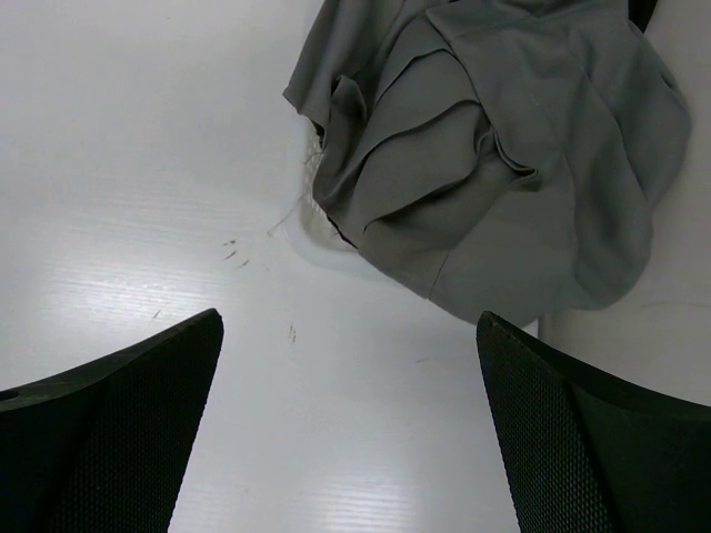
the cloth at (507, 136) fingertip range: 28 centimeters
